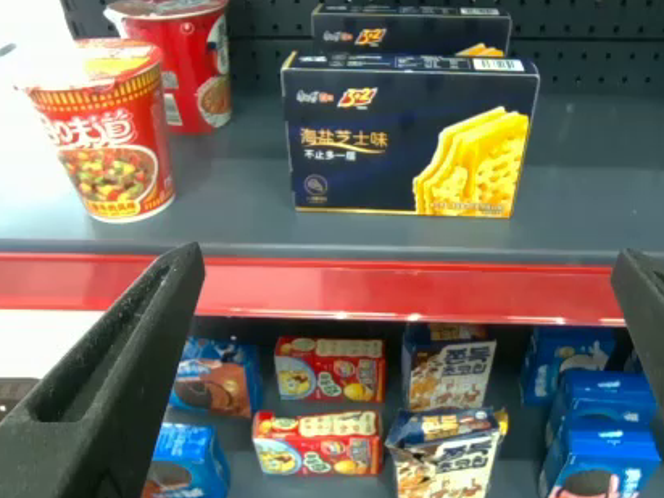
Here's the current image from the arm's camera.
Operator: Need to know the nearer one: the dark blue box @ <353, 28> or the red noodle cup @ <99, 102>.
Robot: red noodle cup
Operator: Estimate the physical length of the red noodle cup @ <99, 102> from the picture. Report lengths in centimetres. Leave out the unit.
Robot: 11.6
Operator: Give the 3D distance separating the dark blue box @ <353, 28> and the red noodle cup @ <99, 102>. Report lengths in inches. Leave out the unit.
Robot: 8.3
